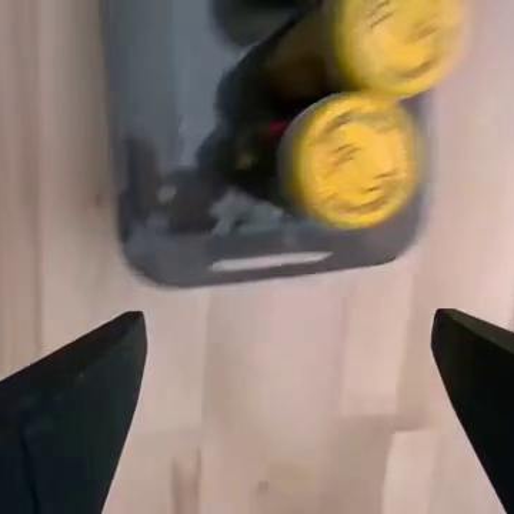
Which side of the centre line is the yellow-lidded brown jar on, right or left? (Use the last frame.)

right

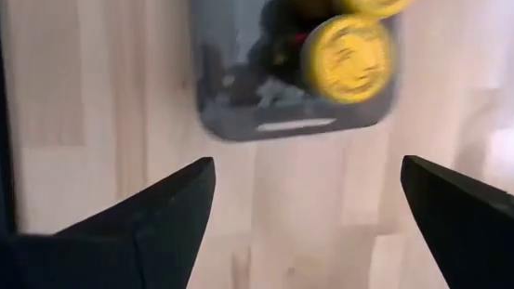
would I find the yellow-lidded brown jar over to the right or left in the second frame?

right

